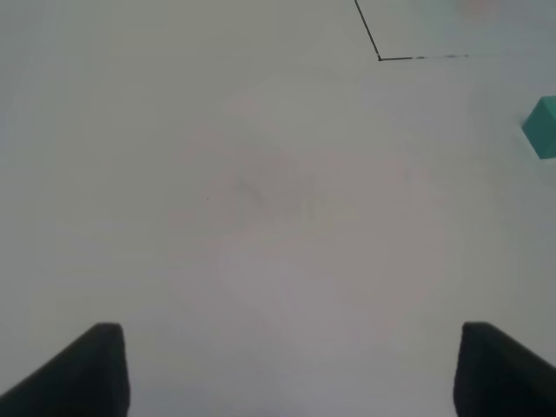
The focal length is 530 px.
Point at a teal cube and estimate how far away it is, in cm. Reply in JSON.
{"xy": [539, 128], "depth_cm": 46.6}
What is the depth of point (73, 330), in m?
0.345
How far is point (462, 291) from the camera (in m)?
0.386
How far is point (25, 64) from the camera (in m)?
0.477
